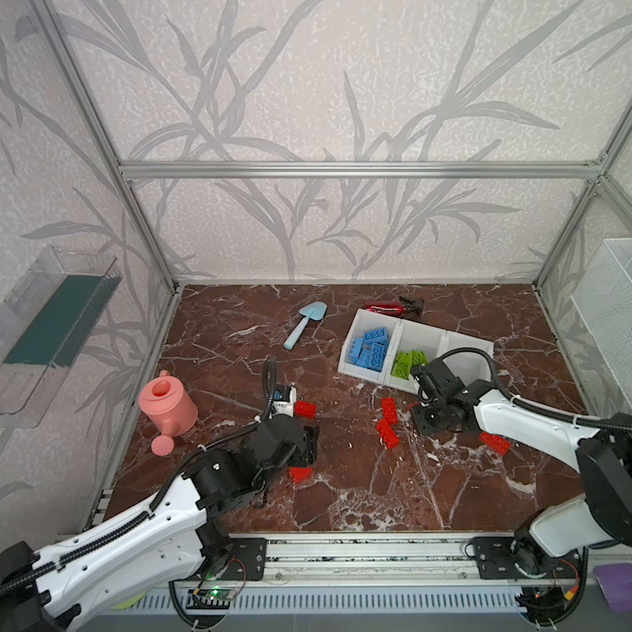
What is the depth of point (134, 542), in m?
0.463
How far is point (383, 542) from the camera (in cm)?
78.2
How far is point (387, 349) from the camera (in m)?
0.987
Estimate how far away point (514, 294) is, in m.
1.206
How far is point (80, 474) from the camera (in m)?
0.853
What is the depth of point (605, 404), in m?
0.986
